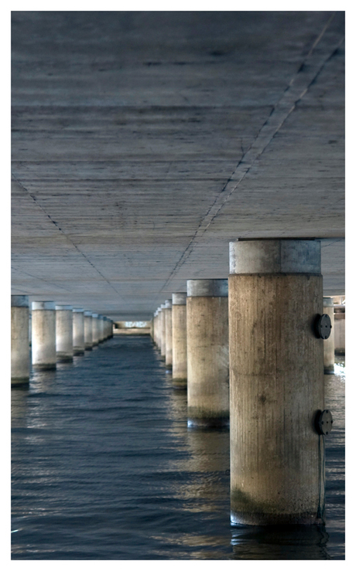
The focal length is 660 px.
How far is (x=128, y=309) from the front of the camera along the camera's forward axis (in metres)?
70.4

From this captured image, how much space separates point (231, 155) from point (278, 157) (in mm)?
505

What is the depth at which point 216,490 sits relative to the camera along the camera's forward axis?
1520 centimetres

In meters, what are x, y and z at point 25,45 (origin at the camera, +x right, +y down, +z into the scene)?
(-1.00, -1.57, 4.35)

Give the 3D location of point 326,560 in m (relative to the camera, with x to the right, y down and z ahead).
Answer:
(2.33, 4.34, 10.44)

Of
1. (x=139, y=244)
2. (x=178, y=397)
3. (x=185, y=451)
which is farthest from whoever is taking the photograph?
(x=178, y=397)

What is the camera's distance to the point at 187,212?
10.2m

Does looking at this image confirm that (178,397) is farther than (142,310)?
No

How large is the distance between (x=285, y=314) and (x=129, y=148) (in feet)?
18.2

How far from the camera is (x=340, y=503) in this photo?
45.6ft

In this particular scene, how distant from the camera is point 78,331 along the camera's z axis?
7469 centimetres

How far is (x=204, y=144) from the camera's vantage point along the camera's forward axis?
6.57 meters

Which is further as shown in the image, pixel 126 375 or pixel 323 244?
pixel 126 375

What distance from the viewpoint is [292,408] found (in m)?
11.4

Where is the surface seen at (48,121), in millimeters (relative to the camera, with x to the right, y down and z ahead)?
(-1136, -1438, 5809)

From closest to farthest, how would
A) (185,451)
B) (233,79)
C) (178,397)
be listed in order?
(233,79) < (185,451) < (178,397)

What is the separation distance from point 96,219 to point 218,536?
6.00 meters

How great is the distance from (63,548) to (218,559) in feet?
9.00

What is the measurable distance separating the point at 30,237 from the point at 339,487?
8.90m

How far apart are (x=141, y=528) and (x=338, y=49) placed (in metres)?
10.5

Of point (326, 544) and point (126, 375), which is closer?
point (326, 544)

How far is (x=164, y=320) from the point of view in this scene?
184 ft

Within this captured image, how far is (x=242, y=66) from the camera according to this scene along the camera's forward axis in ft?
15.3
